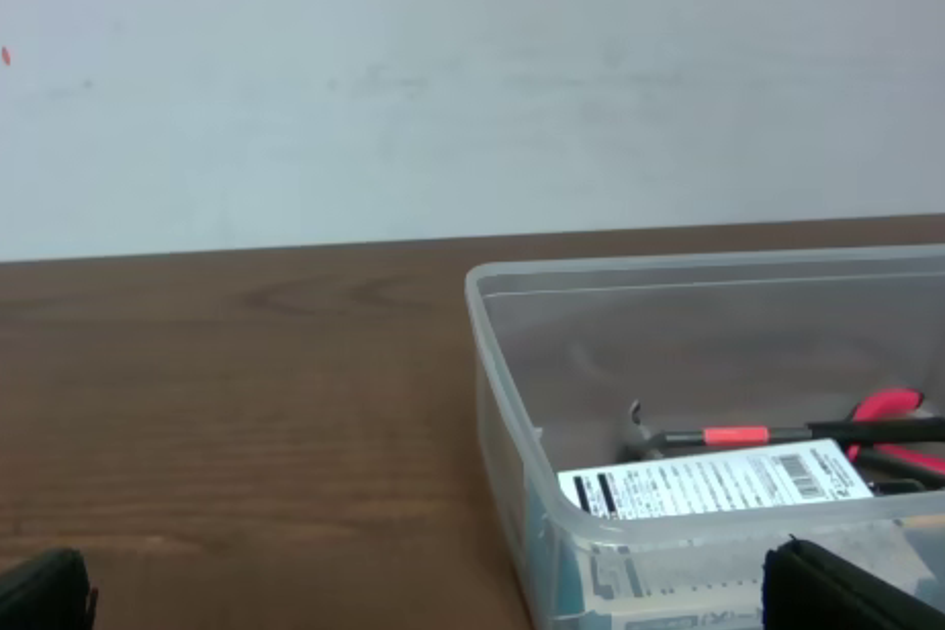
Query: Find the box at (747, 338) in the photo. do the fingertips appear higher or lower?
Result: lower
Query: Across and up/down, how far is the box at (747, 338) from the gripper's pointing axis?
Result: 186 millimetres to the right, then 100 millimetres down
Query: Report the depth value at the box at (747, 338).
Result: ~395 millimetres
